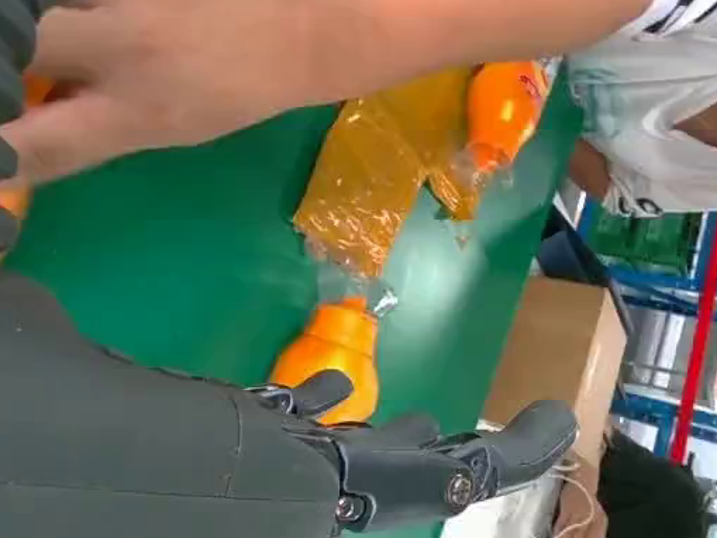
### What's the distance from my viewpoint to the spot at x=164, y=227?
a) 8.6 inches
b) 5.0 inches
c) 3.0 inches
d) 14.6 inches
d)

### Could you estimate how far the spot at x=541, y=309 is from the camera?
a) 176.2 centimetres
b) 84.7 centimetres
b)

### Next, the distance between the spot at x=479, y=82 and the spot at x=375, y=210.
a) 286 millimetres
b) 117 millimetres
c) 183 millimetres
c)

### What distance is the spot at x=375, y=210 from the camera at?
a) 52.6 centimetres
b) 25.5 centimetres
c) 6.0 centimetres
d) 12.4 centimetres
a)

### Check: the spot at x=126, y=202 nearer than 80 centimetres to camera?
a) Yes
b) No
a)

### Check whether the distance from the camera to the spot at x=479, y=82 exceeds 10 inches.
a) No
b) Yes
b)

